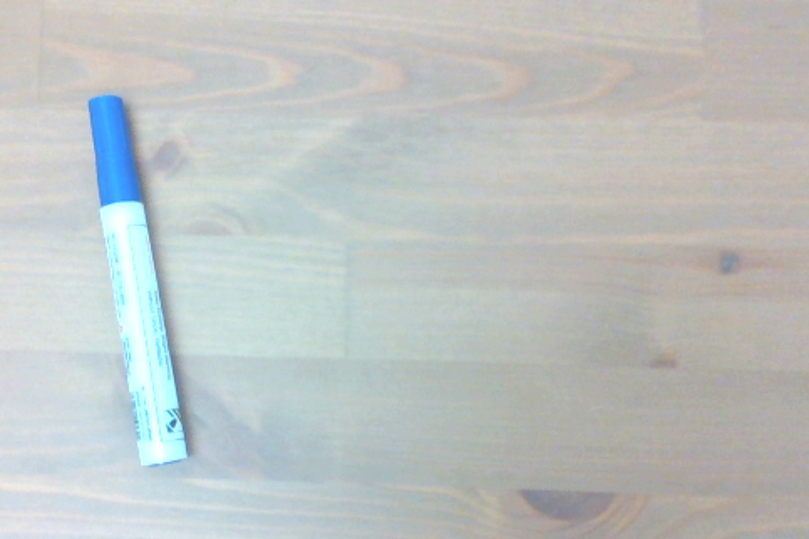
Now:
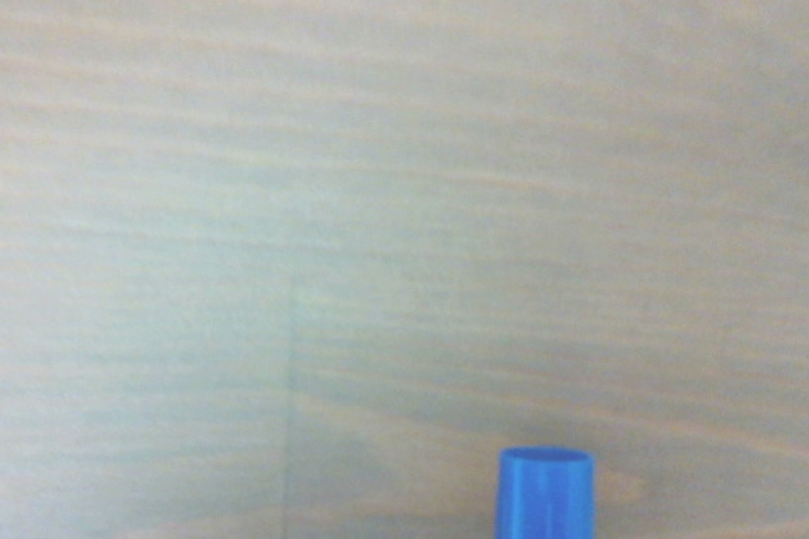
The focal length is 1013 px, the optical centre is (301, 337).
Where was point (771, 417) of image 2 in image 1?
[245, 42]
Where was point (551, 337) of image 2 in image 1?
[150, 9]
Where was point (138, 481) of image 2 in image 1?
out of view
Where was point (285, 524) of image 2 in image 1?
[38, 94]
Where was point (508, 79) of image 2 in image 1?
out of view
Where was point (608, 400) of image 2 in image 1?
[175, 36]
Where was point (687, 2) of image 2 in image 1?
out of view
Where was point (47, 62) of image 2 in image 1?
out of view
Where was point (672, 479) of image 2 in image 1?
[204, 70]
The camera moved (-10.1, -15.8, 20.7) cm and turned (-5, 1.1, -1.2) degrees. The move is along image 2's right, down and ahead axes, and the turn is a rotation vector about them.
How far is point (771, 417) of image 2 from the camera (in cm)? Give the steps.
In image 1: (245, 42)
Lens distortion: small
Corrected for the turn = (245, 42) rotated by (5, -1.1, 1.2) degrees = (231, -58)
Shift in x = 231 - 771 = -540 px
Pixels from centre = 231 - 301 = -70 px
Depth = (focal length · move right - pixels from centre · move ahead) / shift = (1013 · (-10.1) - (-70) · 20.7) / (-540) = (-10231.3 - (-1449)) / (-540) = -8782.3 / (-540) = 16.3 cm
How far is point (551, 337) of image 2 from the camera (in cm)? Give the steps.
In image 1: (150, 9)
Lens distortion: small
Corrected for the turn = (150, 9) rotated by (5, -1.1, 1.2) degrees = (133, -96)
Shift in y = -96 - 337 = -433 px
Pixels from centre = -96 - 337 = -433 px
Depth = (focal length · move down - pixels from centre · move ahead) / shift = (1013 · (-15.8) - (-433) · 20.7) / (-433) = (-16005.4 - (-8963.1)) / (-433) = -7042.3 / (-433) = 16.3 cm
